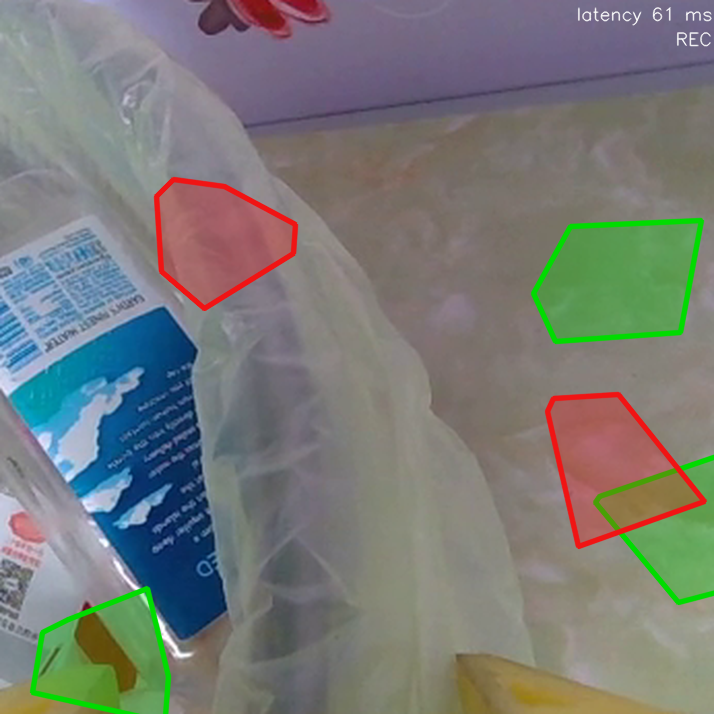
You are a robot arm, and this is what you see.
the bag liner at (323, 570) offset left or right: right 4 mm
